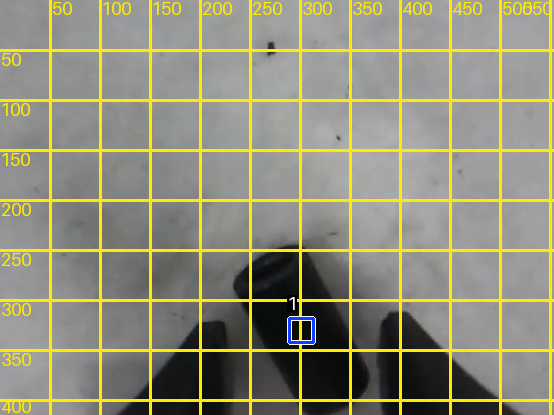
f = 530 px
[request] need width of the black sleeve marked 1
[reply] The black sleeve marked 1: about 1.8 centimeters.
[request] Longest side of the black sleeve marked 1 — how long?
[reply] That's around 3.9 centimeters.
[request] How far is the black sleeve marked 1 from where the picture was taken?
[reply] Estimated at 11.2 centimeters.
